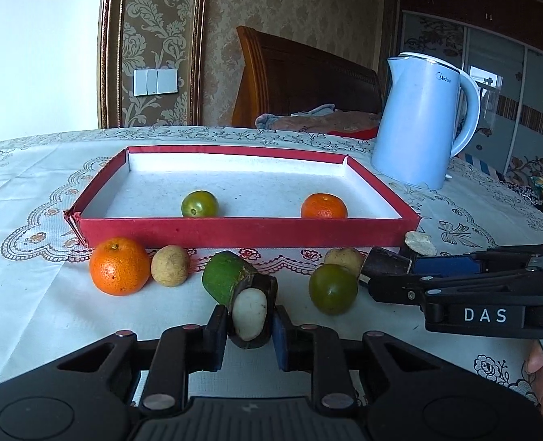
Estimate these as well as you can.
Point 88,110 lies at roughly 77.5 centimeters from the camera.
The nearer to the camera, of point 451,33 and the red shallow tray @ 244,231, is the red shallow tray @ 244,231.
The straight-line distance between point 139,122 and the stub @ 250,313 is 97.8 centimeters.
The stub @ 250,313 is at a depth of 13.5 centimeters.
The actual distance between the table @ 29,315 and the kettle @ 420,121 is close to 56.5 centimeters.
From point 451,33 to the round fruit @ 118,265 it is 397.1 centimeters.
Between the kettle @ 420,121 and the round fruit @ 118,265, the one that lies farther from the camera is the kettle.
